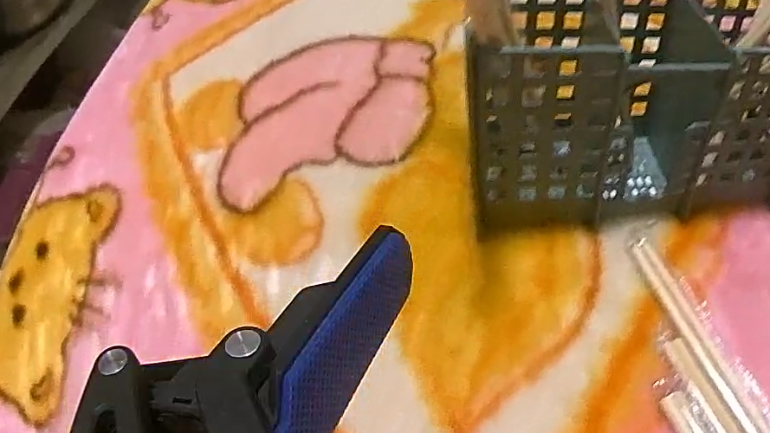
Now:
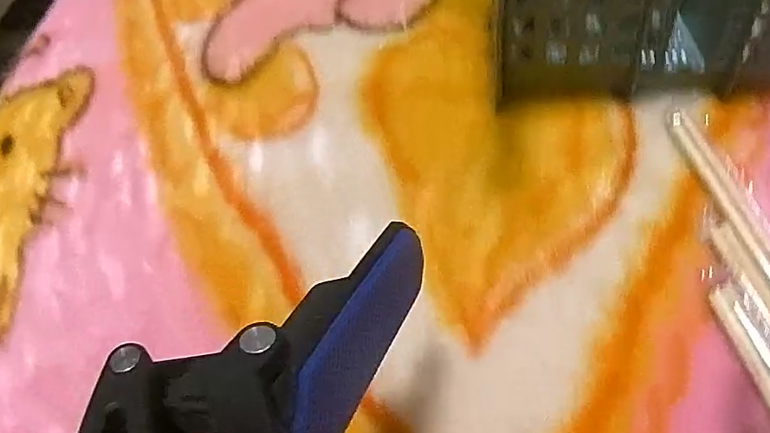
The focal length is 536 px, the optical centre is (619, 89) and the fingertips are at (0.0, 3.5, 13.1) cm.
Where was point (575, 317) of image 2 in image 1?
[546, 419]
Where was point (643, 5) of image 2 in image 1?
[599, 153]
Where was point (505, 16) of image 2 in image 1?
[478, 167]
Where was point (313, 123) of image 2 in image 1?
[320, 252]
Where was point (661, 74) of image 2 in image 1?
[623, 202]
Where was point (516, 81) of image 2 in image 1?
[494, 216]
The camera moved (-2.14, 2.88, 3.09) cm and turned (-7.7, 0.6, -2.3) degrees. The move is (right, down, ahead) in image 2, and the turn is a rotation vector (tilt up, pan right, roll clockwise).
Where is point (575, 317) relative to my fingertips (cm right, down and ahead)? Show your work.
Same point in image 1: (546, 419)
Lens distortion: too large to triangulate
Depth ≈ 16.7 cm
Right of the camera ≈ -1.5 cm
Down from the camera ≈ 7.6 cm
From the fingertips = (right, down, depth) − fingertips = (-1.5, 7.6, 16.7) − (0.0, 3.5, 13.1) = (-1.5, 4.1, 3.6) cm
Would the fingertips close on that exact spot? no
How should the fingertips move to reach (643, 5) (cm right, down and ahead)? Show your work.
Same point in image 1: (599, 153)
Lens distortion: small
With the camera's turn undone = (599, 153) rotated by (7.7, -0.6, 2.3) degrees = (592, 80)
Disparity in y = 80 − 5 = 75 px
Pixels from centre = 80 − 89 = -9 px
Depth = (focal length × move down − pixels from centre × move ahead) ÷ disparity = (536 × 2.88 − (-9) × 3.09) ÷ 75 = (1543.68 − (-27.81)) ÷ 75 = 1571.49 ÷ 75 = 21.0 cm
Right of the camera = (x − centre x) × depth ÷ focal length = (643 − 619) × 21.0 ÷ 536 = 0.9 cm
Down from the camera = (y − centre y) × depth ÷ focal length = (5 − 89) × 21.0 ÷ 536 = -3.3 cm
From the fingertips = (right, down, depth) − fingertips = (0.9, -3.3, 21.0) − (0.0, 3.5, 13.1) = (0.9, -6.8, 7.9) cm
Would the fingertips close on that exact spot? no
